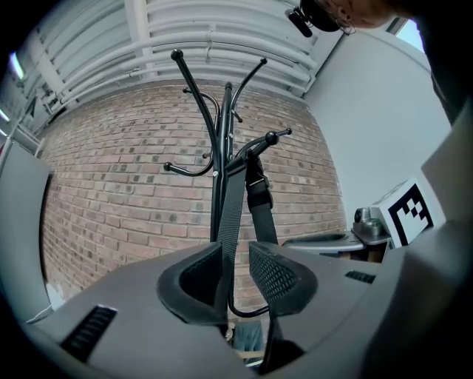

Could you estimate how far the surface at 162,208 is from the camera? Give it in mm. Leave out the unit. 454
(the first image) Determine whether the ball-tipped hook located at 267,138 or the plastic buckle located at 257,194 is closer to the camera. ball-tipped hook
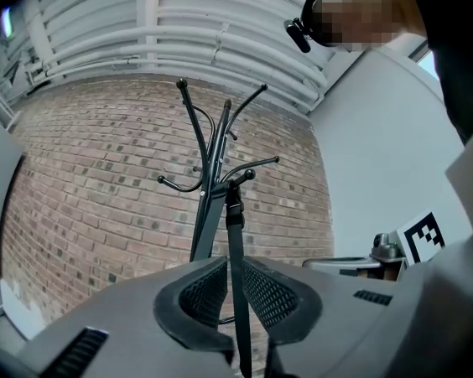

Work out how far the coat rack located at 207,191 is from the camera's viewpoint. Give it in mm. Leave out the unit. 284
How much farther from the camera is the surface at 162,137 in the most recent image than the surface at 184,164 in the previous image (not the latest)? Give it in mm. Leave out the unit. 117
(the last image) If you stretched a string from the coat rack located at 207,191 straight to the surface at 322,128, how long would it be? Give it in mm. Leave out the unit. 1441
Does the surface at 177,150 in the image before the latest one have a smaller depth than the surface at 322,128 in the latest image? yes
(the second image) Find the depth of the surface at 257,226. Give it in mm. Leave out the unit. 638
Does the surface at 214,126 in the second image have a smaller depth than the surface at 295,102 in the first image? yes
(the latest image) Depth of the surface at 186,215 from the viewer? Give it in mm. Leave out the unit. 548
